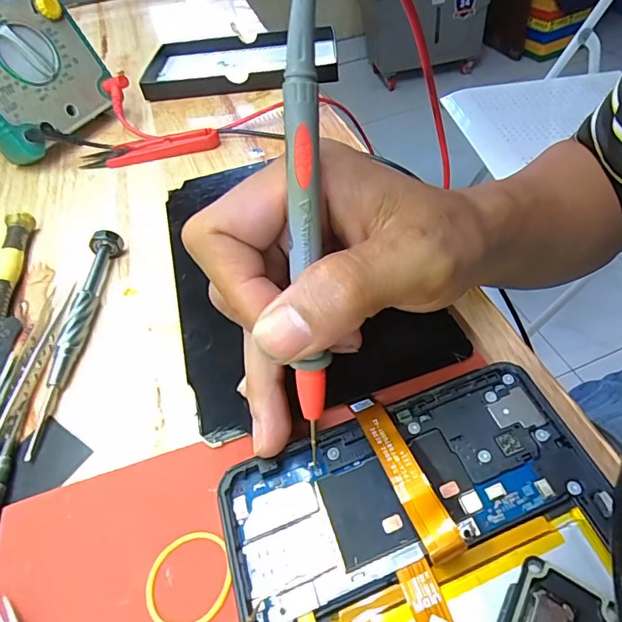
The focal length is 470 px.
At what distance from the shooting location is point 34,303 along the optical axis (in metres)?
0.271

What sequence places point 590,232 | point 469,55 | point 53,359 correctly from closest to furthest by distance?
point 53,359
point 590,232
point 469,55

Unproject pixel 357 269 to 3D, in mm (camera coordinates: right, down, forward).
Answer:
(13, -12, 130)

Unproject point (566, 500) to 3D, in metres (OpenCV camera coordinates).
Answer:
(0.085, 0.063, 0.157)

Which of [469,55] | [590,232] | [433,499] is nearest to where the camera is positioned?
[433,499]

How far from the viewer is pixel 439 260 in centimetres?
14.2

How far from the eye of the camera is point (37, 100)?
0.353 meters

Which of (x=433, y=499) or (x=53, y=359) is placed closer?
(x=433, y=499)

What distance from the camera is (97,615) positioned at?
162mm

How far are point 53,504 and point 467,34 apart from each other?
2.247 meters

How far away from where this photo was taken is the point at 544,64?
79.58 inches

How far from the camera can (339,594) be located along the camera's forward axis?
150 millimetres

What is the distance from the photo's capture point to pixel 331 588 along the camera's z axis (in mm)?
152

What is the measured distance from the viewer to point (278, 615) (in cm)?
15.0

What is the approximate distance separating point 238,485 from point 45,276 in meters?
0.186

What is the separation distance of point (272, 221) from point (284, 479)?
0.304 feet

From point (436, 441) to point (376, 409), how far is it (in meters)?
0.025

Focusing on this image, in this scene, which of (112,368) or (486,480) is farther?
(112,368)

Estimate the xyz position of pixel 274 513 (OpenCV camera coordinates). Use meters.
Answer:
(-0.012, 0.068, 0.169)

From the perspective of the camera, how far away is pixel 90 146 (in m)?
0.366

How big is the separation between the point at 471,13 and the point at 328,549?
222.7 cm

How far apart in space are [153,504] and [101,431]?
0.159ft
